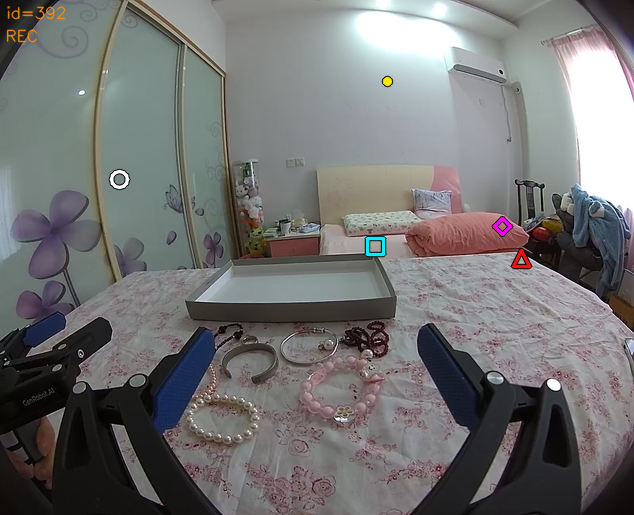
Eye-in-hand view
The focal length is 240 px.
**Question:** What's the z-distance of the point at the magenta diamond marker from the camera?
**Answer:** roughly 111.2 cm

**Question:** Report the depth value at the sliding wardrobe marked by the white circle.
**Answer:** roughly 88.8 cm

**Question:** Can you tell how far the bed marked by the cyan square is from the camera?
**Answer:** roughly 165.7 cm

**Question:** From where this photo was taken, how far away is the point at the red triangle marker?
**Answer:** roughly 48.2 cm

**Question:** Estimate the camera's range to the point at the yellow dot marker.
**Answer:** roughly 196.2 cm

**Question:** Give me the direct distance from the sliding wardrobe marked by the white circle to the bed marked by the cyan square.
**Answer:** roughly 163.0 cm

